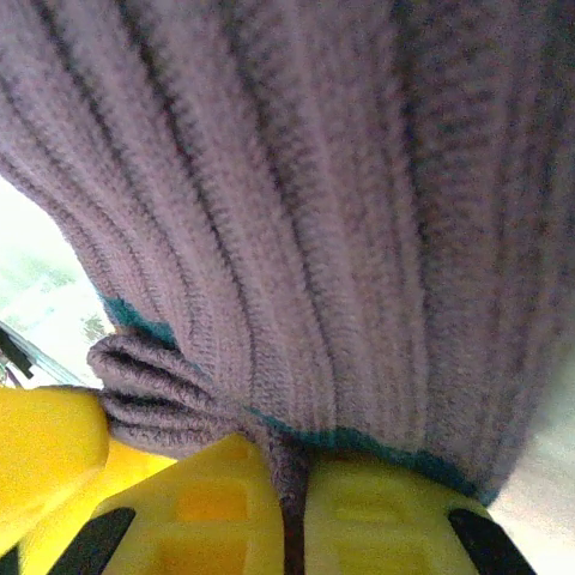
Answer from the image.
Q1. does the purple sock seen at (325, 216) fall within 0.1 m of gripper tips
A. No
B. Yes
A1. B.

